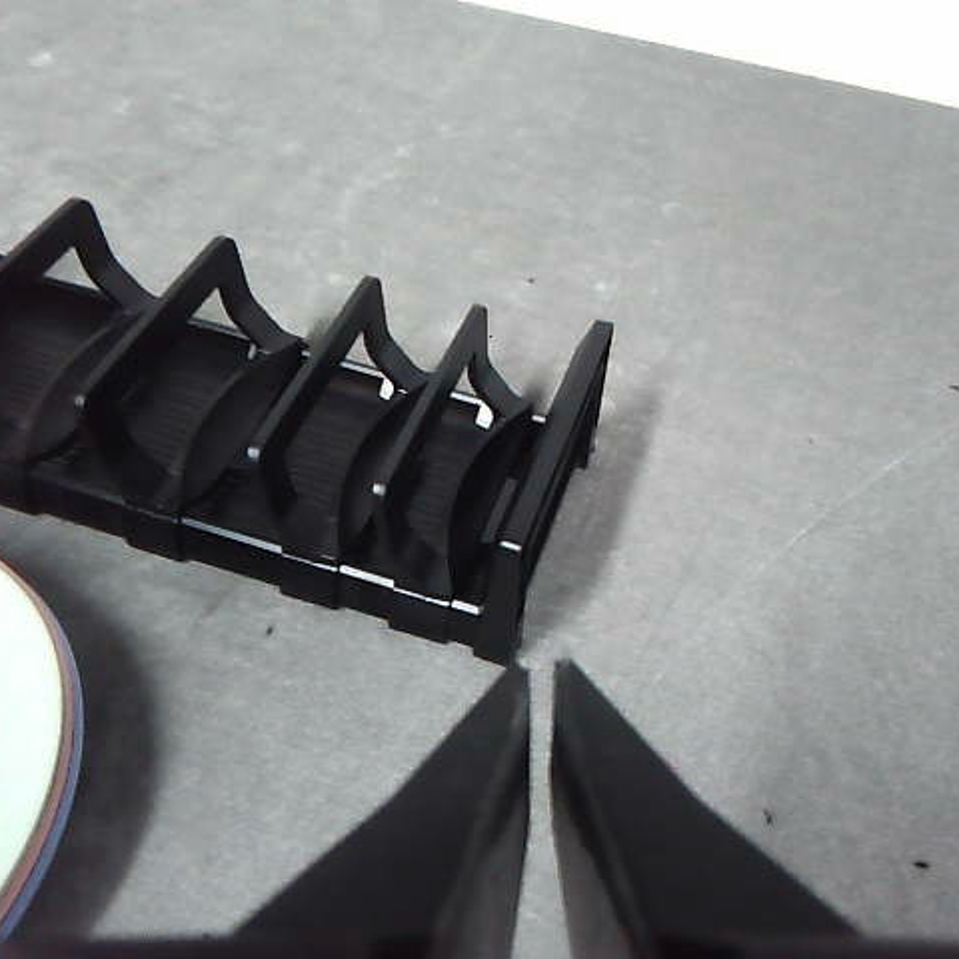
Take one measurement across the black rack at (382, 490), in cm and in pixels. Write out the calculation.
Physical size ≈ 12.4 cm
Opposite edges: (176, 559), (244, 277)
Apparent size = √((244 - 176)² + (559 - 277)²) = 290 px
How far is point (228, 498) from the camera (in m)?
0.36
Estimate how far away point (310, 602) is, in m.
0.35
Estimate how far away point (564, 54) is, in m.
0.64
